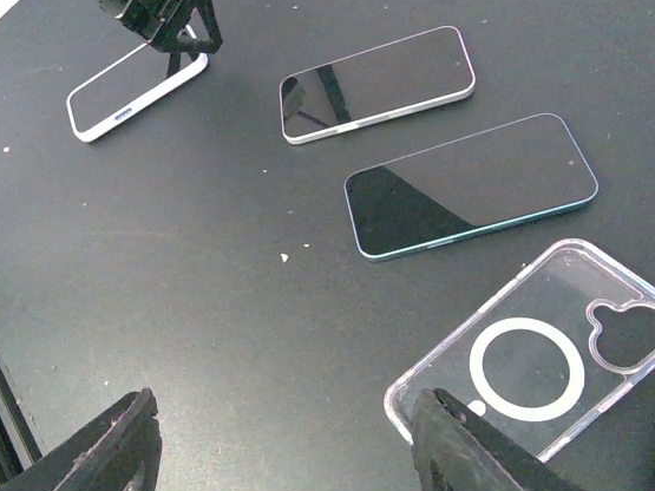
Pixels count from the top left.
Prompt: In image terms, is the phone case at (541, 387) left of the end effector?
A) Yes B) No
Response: B

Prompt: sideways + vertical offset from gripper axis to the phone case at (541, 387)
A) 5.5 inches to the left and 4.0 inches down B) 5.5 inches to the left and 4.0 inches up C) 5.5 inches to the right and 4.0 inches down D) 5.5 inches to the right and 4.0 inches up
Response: C

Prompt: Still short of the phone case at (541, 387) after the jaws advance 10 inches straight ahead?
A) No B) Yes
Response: A

